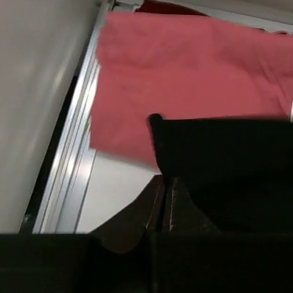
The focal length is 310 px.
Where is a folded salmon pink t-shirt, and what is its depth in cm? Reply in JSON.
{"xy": [192, 75], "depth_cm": 38.9}
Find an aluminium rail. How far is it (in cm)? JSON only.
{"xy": [75, 138], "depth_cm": 49.0}
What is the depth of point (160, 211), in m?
0.098
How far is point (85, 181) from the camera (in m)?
0.473
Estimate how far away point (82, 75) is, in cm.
52.3
